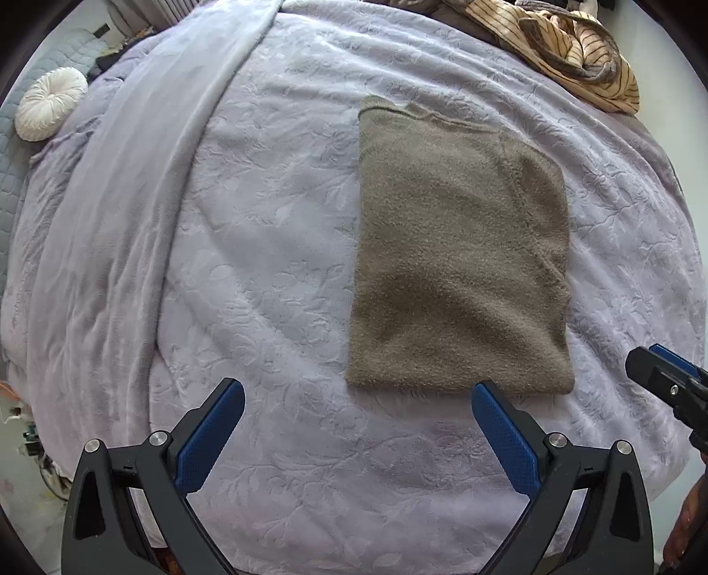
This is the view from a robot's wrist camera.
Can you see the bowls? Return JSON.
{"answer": false}

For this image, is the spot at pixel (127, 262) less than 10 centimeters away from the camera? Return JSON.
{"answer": false}

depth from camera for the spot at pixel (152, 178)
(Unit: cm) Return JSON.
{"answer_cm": 26.8}

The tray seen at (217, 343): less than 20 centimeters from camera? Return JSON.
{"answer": null}

